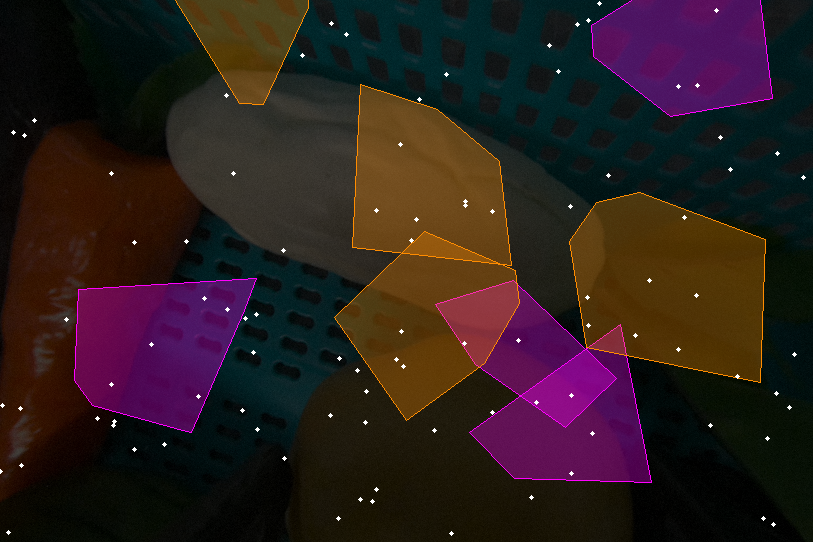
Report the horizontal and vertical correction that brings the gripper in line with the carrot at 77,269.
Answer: 10.4 cm left; 4.2 cm up
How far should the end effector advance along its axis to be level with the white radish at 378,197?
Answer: Roughly 2.2 cm
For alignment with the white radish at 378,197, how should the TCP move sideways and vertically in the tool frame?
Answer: 1.8 cm left; 6.2 cm up
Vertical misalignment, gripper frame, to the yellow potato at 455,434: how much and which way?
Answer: 1.7 cm up
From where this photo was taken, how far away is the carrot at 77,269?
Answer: Roughly 9.9 cm
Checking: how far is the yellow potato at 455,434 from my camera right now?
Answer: Roughly 8.4 cm
